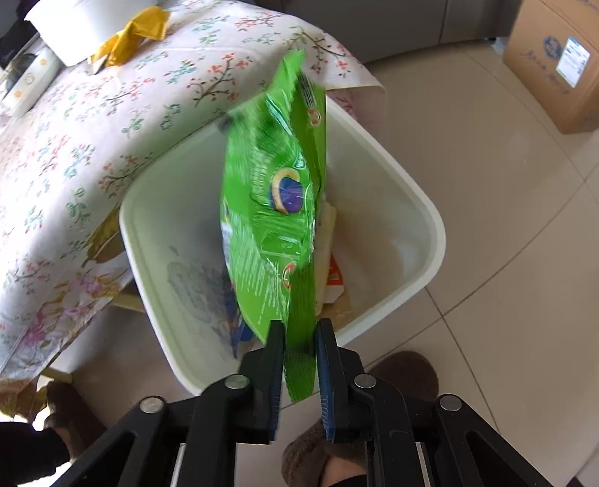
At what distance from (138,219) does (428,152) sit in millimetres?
479

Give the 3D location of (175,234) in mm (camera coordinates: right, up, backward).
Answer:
(-138, 18, -278)

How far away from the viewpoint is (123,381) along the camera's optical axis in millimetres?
426

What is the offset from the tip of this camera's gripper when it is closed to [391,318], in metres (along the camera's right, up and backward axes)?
(0.138, -0.067, -0.260)

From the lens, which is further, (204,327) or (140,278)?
(204,327)

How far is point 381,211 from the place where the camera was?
0.23 meters

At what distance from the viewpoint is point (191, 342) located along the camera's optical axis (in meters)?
0.20

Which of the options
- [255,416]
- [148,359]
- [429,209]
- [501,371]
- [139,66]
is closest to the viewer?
[255,416]

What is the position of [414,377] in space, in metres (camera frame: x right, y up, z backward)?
(0.158, -0.176, -0.321)

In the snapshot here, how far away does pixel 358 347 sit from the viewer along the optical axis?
1.268 ft

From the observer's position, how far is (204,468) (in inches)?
1.56

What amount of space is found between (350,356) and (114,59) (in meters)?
0.37

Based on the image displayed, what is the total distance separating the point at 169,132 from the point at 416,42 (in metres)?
0.63

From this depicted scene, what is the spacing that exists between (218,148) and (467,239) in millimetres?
398

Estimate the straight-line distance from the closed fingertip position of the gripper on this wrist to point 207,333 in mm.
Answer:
143

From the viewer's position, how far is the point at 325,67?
0.21 metres

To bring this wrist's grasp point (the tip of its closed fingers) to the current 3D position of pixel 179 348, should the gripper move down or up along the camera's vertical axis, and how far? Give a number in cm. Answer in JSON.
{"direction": "down", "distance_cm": 3.6}

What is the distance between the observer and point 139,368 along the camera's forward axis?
0.43 meters

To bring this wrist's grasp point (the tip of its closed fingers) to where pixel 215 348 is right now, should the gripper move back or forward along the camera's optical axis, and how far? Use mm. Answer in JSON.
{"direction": "forward", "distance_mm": 98}

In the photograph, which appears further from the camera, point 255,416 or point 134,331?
point 134,331

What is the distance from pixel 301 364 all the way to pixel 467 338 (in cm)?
37.7

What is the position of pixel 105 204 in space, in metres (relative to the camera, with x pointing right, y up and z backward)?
(-0.170, 0.040, -0.190)

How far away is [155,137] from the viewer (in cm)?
18.0

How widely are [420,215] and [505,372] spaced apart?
40.4 cm

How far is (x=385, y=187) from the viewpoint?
0.20 meters

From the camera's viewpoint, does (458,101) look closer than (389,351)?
No

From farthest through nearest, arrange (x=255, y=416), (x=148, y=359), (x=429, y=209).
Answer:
(x=148, y=359) → (x=429, y=209) → (x=255, y=416)
